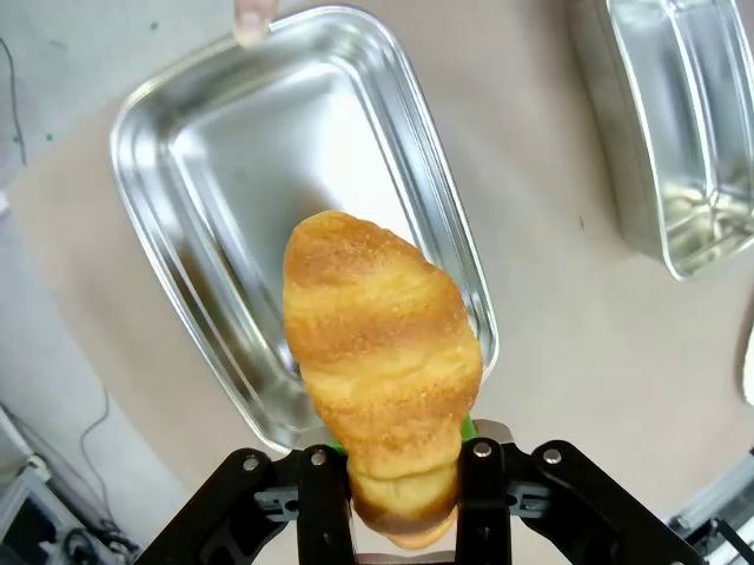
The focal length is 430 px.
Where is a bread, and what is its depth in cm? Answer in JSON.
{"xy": [385, 347], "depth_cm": 9.8}
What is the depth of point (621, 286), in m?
0.267
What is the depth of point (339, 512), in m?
0.086
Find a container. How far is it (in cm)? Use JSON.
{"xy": [239, 144], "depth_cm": 20.0}
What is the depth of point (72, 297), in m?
0.212
